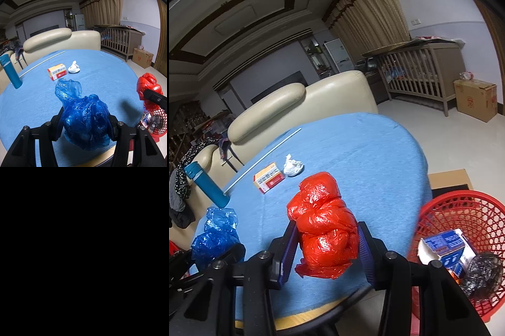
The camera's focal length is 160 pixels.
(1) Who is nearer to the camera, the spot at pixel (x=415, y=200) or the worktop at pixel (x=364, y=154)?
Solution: The spot at pixel (x=415, y=200) is nearer.
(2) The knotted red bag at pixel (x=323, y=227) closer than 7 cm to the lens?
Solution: No.
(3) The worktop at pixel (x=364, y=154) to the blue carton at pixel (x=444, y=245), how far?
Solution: About 26.2 cm, straight-line.
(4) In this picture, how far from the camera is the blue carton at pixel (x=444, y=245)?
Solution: Looks like 21.2 cm.
